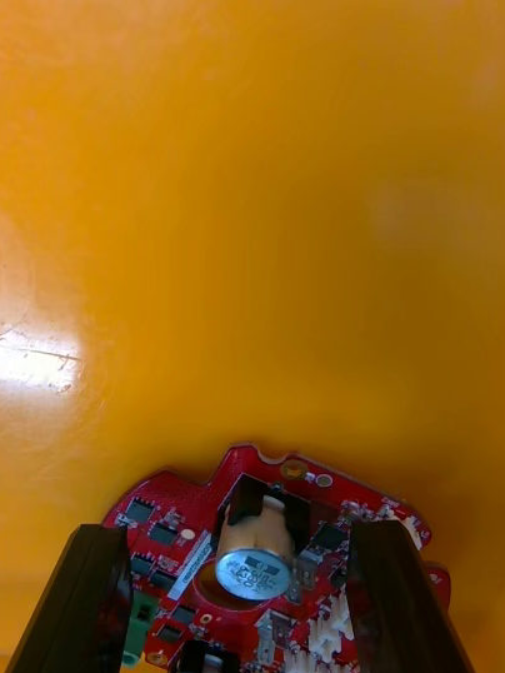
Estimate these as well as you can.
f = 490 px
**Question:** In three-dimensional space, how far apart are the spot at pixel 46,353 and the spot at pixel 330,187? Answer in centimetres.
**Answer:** 6.5 cm

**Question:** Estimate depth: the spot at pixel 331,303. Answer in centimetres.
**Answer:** 9.7 cm

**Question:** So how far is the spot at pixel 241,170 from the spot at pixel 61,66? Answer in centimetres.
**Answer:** 3.2 cm

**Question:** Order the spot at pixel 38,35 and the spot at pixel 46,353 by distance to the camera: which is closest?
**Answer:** the spot at pixel 38,35

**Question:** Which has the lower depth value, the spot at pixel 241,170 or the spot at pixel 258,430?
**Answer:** the spot at pixel 241,170

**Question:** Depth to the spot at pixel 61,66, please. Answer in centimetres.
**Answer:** 7.3 cm

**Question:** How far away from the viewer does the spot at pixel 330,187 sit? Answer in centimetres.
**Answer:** 8.5 cm

